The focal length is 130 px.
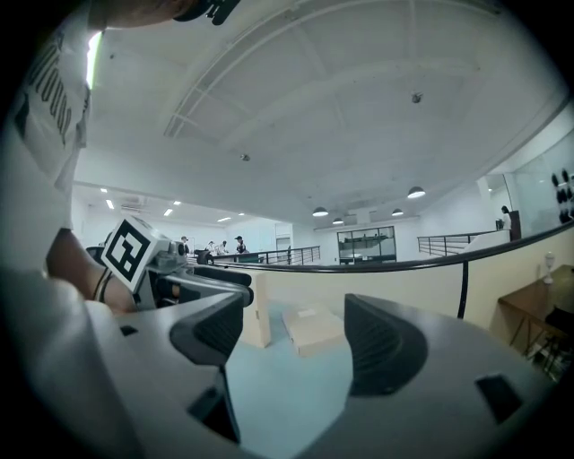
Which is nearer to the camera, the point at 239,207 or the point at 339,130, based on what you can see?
the point at 339,130

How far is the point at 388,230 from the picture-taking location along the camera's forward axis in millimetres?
5989

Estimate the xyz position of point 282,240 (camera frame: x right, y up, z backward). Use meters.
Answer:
(-0.508, -0.607, -5.907)

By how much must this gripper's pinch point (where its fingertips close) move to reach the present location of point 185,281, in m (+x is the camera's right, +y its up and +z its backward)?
(-0.109, -0.006, -0.008)

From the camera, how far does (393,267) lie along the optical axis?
62.2cm

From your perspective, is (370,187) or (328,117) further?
(370,187)

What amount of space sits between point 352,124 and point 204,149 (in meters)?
3.360

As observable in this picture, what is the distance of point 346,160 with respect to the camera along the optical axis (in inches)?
141.95

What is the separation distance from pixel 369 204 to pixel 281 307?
21.748 ft

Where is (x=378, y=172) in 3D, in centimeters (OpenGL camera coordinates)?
(290.3, 189.8, -407.3)

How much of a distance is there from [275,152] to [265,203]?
1.661 metres

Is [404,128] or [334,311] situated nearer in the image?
[334,311]

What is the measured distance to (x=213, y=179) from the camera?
2.801 meters

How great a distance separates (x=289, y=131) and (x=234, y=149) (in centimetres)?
140.5

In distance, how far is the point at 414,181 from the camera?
14.017 ft

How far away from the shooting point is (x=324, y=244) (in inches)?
270.09

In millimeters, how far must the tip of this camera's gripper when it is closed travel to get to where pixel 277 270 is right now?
903

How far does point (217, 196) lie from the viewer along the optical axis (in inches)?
116.71

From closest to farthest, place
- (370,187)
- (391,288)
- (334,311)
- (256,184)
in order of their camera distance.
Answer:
(391,288), (334,311), (256,184), (370,187)

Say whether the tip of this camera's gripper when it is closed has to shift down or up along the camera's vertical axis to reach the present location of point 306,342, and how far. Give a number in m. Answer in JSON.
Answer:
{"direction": "down", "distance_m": 0.368}

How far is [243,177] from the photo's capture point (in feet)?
11.634

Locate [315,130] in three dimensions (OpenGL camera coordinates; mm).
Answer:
(461, 2155, -2612)

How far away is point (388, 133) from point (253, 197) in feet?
13.148

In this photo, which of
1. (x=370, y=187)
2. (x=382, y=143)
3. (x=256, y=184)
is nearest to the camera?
(x=382, y=143)

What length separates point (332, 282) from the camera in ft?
2.481

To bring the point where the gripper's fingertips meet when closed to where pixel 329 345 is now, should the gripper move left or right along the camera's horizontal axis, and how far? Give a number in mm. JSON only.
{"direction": "right", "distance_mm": 142}

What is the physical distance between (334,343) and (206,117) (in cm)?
346.8
